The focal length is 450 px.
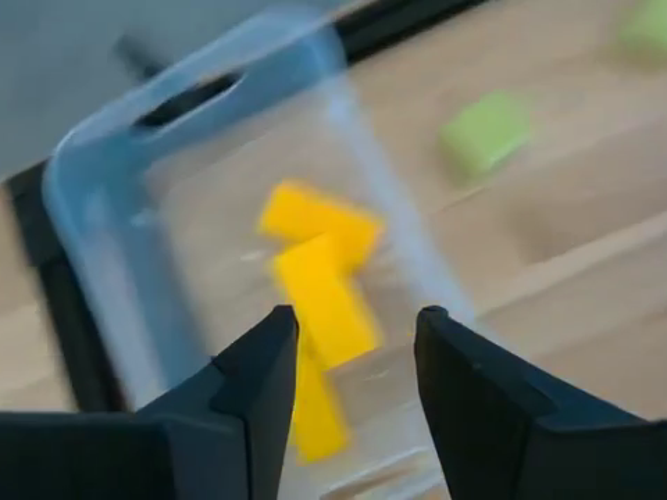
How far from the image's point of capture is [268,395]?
0.076m

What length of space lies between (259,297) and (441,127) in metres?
0.139

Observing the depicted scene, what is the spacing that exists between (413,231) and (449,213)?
0.021 m

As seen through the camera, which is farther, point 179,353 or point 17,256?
point 17,256

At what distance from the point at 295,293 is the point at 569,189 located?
0.501ft

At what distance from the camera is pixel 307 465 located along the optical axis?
23.7cm

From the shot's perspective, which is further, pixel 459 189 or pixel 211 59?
pixel 459 189

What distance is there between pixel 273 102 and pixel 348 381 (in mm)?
160

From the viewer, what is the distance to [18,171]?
10.28 inches

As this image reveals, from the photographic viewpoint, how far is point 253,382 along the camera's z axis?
0.069m

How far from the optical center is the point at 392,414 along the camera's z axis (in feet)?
0.775

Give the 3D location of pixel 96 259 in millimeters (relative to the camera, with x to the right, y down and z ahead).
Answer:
(-122, 5, 225)

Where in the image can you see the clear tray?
[114,154]

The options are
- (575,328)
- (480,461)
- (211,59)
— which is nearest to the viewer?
(480,461)

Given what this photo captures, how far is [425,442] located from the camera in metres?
0.232

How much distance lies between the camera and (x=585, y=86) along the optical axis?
246 millimetres

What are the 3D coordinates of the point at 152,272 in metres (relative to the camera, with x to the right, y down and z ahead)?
(-0.102, 0.013, 0.248)

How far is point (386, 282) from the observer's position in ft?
0.807
